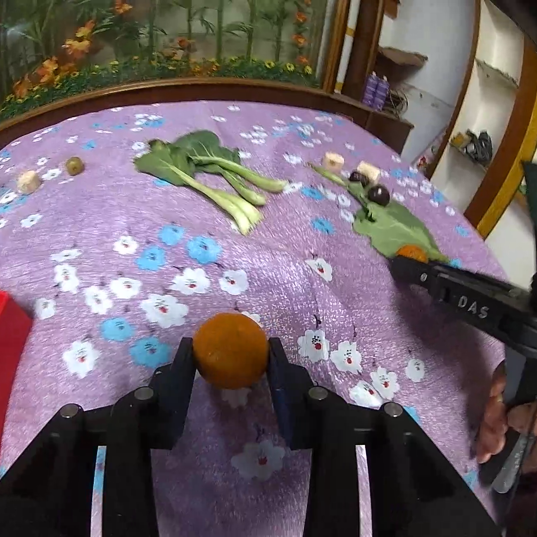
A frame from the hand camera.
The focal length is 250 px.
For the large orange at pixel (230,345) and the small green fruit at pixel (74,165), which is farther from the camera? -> The small green fruit is the farther one.
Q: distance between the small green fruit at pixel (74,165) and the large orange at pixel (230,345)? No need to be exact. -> About 12 in apart.
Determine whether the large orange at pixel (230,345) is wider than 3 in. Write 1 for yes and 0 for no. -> 0
